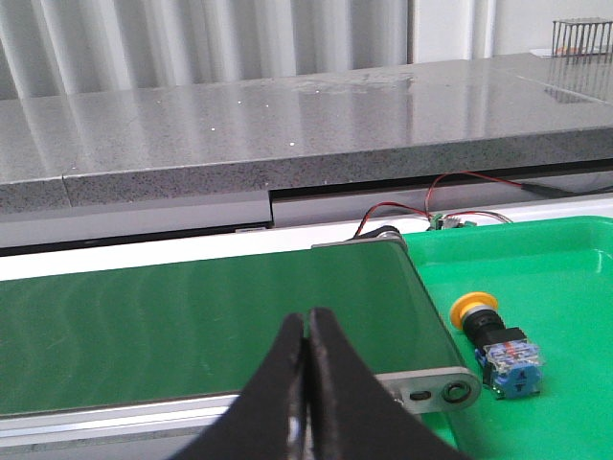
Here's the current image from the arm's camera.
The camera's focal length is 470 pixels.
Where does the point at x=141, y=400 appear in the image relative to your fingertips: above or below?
below

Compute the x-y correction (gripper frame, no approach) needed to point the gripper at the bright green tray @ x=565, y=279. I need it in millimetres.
right 231mm, down 126mm

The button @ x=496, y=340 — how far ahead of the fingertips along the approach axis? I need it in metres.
approx. 0.172m

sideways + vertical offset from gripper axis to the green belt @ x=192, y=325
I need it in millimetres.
left 76mm, down 103mm

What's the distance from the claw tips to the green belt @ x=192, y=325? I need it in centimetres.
approx. 21.1cm

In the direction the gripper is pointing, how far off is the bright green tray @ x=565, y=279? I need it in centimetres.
approx. 27.4cm

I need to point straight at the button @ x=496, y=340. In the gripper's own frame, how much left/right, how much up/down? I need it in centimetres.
right 12.9cm, down 11.9cm

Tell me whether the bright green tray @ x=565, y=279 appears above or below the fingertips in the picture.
above

